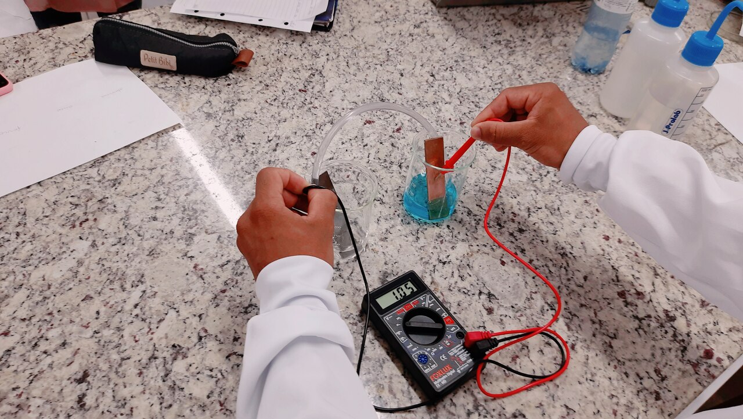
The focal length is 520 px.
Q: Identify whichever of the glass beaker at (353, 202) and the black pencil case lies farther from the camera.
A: black pencil case
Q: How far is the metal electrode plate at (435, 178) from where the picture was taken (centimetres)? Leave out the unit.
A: 48.9
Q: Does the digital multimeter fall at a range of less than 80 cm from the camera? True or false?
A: true
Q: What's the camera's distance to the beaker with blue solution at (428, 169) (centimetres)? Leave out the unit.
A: 48.7
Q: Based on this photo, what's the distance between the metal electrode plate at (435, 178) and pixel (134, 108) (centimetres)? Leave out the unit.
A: 35.1
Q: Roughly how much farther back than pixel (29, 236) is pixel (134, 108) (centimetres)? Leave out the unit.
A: 11.1
